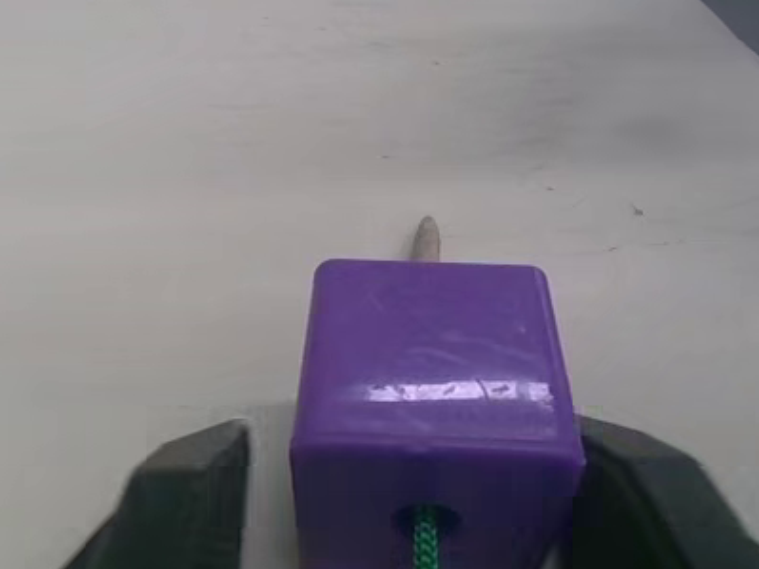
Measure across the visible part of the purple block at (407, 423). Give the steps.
Actual size ≈ 2.9 cm
Opposite edges: (296, 420), (577, 430)
Size in pixels = √((577 − 296)² + (430 − 420)²) = 281 px
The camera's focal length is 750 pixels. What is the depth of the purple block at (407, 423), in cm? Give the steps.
Depth = focal length × actual size / size in pixels = 750 × 2.9 / 281 = 7.7 cm
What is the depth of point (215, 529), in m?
0.08
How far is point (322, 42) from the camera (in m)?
0.19
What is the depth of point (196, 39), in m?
0.19
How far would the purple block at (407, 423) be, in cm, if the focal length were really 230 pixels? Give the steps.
Depth = focal length × actual size / size in pixels = 230 × 2.9 / 281 = 2.4 cm
